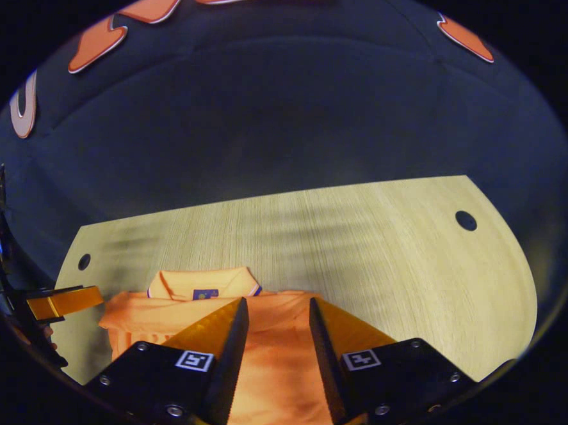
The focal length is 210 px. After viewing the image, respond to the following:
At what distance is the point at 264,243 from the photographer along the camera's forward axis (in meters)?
0.29

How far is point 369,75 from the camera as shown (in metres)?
0.18

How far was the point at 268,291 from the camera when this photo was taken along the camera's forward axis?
0.24 metres

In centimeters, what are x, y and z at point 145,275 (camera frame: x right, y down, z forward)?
(-22.4, 11.5, 26.1)

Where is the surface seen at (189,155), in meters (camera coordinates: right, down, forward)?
(-0.143, -0.101, 0.281)

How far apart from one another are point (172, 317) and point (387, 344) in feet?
0.80

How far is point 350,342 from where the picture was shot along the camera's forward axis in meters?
0.08

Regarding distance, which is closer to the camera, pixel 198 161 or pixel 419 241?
pixel 419 241

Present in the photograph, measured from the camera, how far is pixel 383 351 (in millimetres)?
63

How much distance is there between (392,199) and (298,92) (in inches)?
9.99

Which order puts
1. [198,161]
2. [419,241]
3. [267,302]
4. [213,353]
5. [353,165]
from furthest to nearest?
[353,165], [198,161], [419,241], [267,302], [213,353]

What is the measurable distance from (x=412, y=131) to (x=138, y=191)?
0.51 meters

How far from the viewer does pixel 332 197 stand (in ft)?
1.16

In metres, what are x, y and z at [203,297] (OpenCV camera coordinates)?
(-0.104, 0.126, 0.232)

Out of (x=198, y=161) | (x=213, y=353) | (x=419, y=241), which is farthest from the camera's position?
(x=198, y=161)

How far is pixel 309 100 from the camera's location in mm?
224

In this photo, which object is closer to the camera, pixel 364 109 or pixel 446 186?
pixel 364 109

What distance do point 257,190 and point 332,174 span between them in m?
0.14

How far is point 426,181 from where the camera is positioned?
0.36 m

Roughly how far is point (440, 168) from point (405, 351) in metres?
0.43

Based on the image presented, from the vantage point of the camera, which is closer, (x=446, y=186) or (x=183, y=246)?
(x=183, y=246)

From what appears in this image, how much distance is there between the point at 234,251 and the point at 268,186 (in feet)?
0.47

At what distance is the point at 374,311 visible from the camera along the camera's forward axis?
196mm
